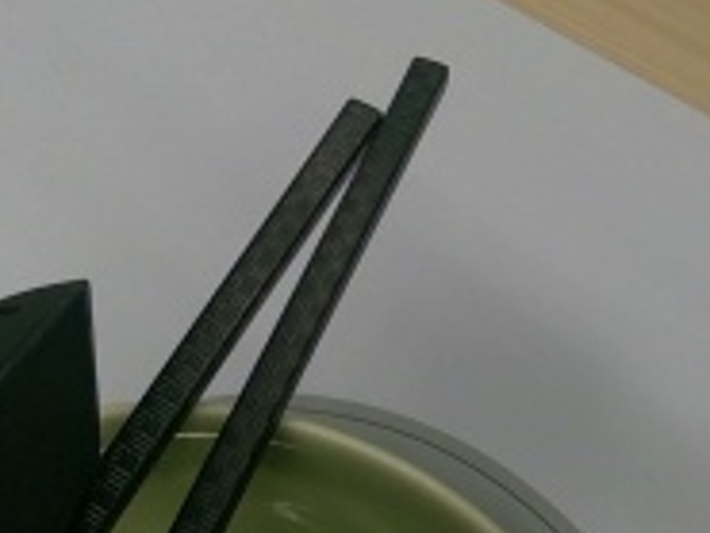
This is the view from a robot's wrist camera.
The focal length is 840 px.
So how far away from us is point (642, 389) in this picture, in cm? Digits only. 19.1
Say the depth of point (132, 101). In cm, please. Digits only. 23.0
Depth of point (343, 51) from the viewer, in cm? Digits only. 24.2
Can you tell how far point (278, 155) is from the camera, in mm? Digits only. 222
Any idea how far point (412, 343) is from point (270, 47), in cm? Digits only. 10.1
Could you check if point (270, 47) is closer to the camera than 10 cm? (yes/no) no
